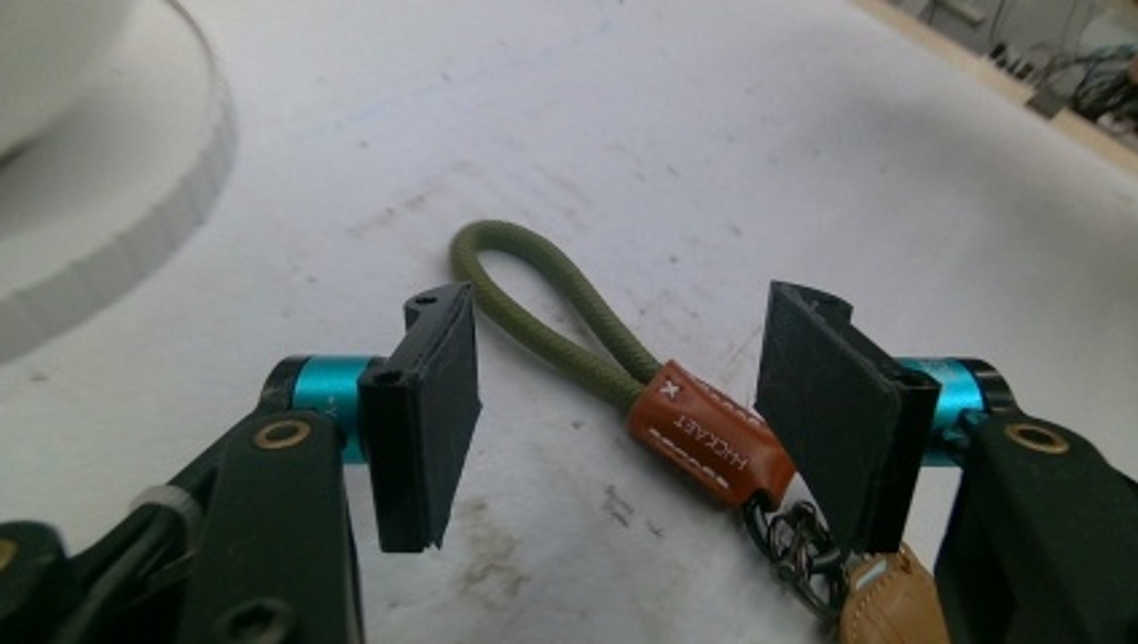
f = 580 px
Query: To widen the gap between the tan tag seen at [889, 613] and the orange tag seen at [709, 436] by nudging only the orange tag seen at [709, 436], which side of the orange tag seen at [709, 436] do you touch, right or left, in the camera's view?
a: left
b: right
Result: b: right
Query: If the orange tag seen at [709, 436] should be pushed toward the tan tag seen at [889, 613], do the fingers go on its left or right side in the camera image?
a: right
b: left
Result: b: left
